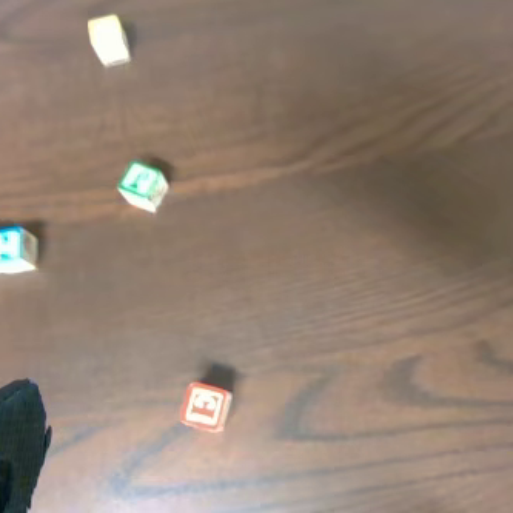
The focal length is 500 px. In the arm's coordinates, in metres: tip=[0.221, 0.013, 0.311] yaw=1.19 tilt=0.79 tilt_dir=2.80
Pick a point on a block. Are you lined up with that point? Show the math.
Block: at (208, 398)
Where the gripper would land, going straight down: (299, 422)
Gap right in the picture ≈ -0.068 m
Gap up in the picture ≈ 0.017 m
Picture right, in the arm's axes = (cos(yaw), sin(yaw)) = (cos(1.19), sin(1.19)) = (0.372, 0.928)
Picture up, in the arm's axes = (-sin(yaw), cos(yaw)) = (-0.928, 0.372)
Move = gap right * picture right + gap up * picture up = -0.068 * (0.372, 0.928) + 0.017 * (-0.928, 0.372) = (-0.041, -0.057) m
Target = tip + move = (0.221, 0.013) + (-0.041, -0.057) = (0.180, -0.044) m
Distance to move = sqrt((-0.041)^2 + (-0.057)^2) = 0.070 m
Lined up (within 0.02 m)? 0.070 >= 0.02, so no
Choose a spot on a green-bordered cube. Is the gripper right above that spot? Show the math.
Green-bordered cube: at (142, 187)
Where the gripper would land, going straight down: (299, 422)
Gap right in the picture ≈ -0.135 m
Gap up in the picture ≈ 0.192 m
Picture right, in the arm's axes = (cos(yaw), sin(yaw)) = (cos(1.19), sin(1.19)) = (0.372, 0.928)
Picture up, in the arm's axes = (-sin(yaw), cos(yaw)) = (-0.928, 0.372)
Move = gap right * picture right + gap up * picture up = -0.135 * (0.372, 0.928) + 0.192 * (-0.928, 0.372) = (-0.228, -0.054) m
Target = tip + move = (0.221, 0.013) + (-0.228, -0.054) = (-0.007, -0.041) m
Distance to move = sqrt((-0.228)^2 + (-0.054)^2) = 0.234 m
Lined up (within 0.02 m)? 0.234 >= 0.02, so no
